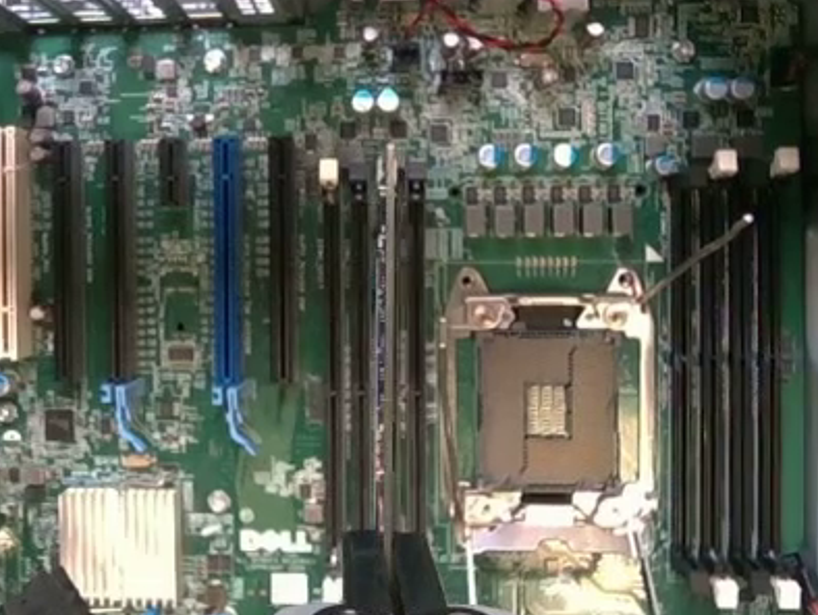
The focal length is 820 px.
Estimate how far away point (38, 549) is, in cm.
31.5
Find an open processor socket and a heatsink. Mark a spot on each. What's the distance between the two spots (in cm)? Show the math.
Open processor socket: at (549, 414), depth ≈ 29.8 cm
Heatsink: at (119, 539), depth ≈ 30.2 cm
Gap across the image ≈ 16.5 cm
Depth gap = 30.2 - 29.8 = 0.4 cm
Total distance = sqrt(gap across the image^2 + depth gap^2) = sqrt(16.5^2 + 0.4^2) = 16.5 cm
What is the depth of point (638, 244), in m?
0.296
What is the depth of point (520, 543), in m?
0.291
